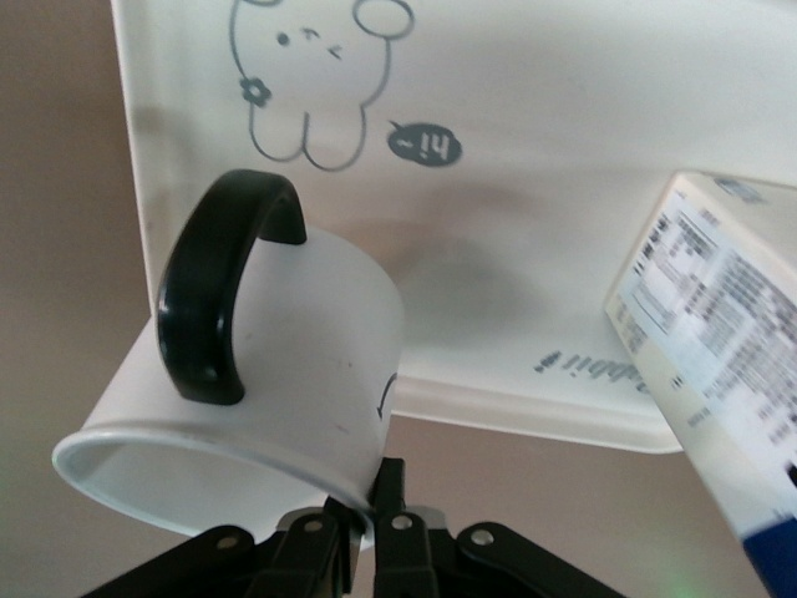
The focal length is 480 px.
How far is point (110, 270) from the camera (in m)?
0.218
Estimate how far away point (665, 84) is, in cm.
16.3
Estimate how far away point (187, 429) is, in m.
0.111
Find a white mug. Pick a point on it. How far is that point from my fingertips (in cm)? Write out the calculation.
Where the fingertips would meet: at (372, 486), depth ≈ 16.4 cm
White mug: at (250, 416), depth ≈ 11.7 cm
Ahead = object depth − fingertip depth = 11.7 − 16.4 = -4.7 cm
Right of the fingertips ≈ -2.6 cm
Down from the fingertips ≈ -3.5 cm
Straight-line distance = √(ahead² + right² + down²) = √((-4.7)² + (-2.6)² + (-3.5)²) = 6.4 cm
